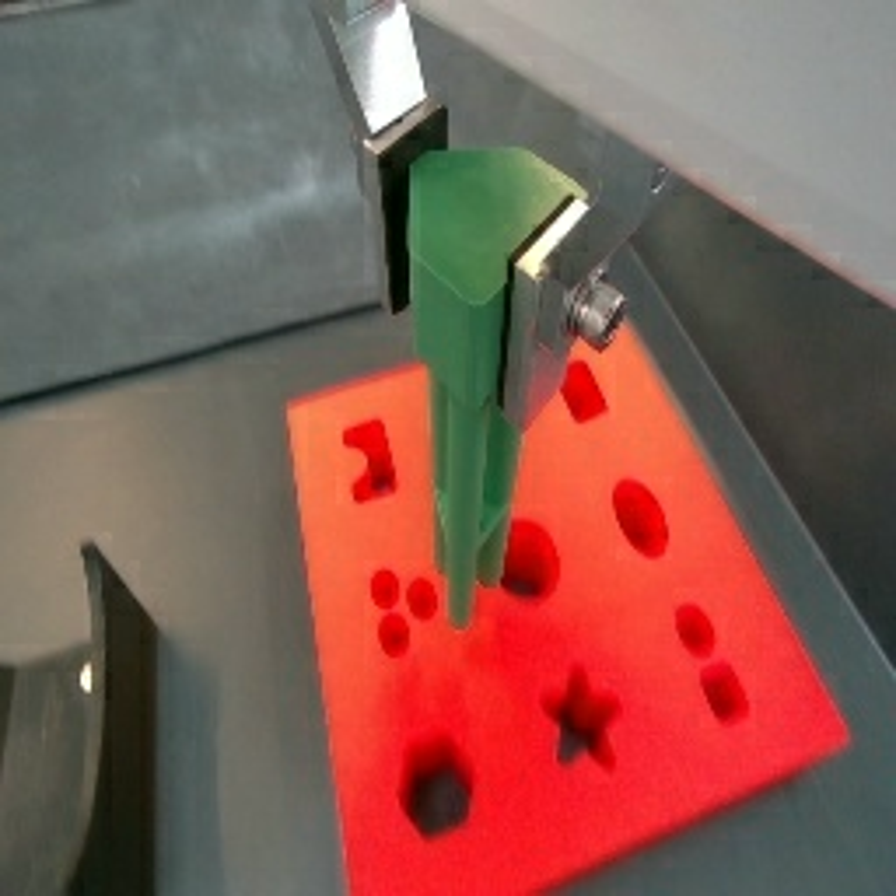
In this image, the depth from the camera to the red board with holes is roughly 0.26 meters.
